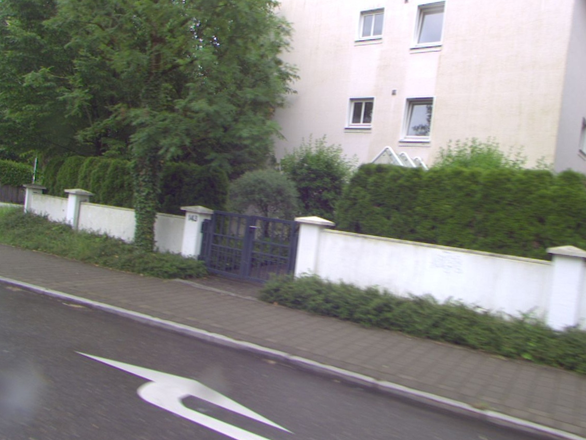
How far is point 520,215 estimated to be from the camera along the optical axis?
24.2ft

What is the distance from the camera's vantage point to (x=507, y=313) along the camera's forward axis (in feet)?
23.4

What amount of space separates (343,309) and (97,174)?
780 centimetres

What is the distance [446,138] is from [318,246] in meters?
7.21

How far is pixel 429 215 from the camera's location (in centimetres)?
807

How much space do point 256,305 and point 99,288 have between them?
241cm

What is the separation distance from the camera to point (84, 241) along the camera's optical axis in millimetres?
10848

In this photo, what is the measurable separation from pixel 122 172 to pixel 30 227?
9.64 feet

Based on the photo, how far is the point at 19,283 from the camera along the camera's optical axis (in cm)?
768

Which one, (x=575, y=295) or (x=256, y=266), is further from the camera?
(x=256, y=266)

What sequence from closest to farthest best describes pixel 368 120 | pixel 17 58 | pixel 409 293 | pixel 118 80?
pixel 409 293 → pixel 17 58 → pixel 118 80 → pixel 368 120

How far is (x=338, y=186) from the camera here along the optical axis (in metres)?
13.1

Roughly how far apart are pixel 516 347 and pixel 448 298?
1.45 meters

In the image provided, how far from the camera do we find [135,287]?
8.32m

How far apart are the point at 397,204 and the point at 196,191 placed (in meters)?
4.41

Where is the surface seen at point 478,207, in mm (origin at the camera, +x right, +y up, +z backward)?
(2832, 184, -7739)

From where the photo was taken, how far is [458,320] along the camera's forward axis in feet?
22.2

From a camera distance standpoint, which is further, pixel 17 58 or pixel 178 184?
pixel 17 58

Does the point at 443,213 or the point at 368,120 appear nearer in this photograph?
the point at 443,213

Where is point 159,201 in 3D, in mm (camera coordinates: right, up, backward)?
(-2846, 368, -11058)

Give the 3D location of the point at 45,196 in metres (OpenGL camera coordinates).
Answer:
(-6.40, 0.58, -13.50)

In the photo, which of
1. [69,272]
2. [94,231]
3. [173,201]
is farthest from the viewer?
[94,231]

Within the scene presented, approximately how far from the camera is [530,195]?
739 cm
